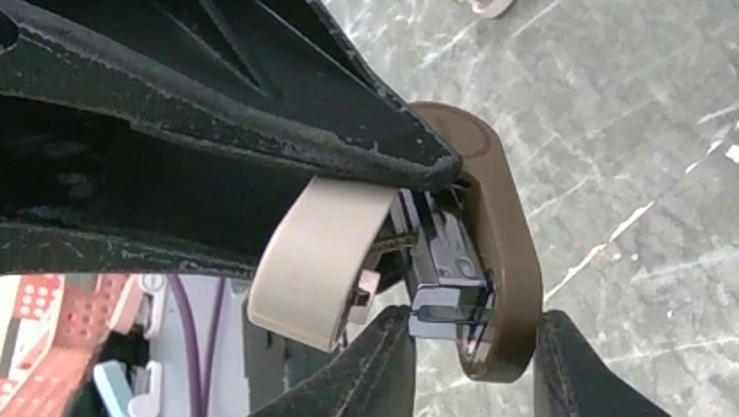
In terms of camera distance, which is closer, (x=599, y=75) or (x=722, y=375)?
(x=722, y=375)

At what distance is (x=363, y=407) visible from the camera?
94mm

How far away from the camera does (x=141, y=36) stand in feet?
0.495

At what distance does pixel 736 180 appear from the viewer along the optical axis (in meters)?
0.246

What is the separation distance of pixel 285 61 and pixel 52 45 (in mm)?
43

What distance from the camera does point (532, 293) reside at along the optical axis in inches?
5.25

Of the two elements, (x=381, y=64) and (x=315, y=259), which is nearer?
(x=315, y=259)

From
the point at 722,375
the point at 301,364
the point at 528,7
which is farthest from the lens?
the point at 301,364

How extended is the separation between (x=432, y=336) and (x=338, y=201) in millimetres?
30

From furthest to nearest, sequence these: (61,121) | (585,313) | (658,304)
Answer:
(585,313), (658,304), (61,121)

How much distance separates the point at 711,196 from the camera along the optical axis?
25.4 cm

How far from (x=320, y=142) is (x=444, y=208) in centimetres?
2.8

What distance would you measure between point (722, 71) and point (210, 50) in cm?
19.4

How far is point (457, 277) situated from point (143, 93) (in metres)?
0.061

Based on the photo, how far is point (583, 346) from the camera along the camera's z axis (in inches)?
4.47

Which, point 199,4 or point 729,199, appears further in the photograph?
point 729,199

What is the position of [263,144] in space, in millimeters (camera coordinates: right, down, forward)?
(-18, -11, 142)

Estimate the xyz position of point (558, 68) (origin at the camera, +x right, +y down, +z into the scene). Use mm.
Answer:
(88, -65, 351)

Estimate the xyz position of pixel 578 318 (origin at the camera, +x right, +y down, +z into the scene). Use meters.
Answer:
(0.083, 0.044, 0.296)

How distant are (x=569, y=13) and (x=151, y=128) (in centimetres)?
26.3

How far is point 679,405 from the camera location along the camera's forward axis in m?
0.243

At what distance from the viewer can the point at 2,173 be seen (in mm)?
163

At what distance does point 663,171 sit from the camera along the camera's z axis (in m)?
0.277
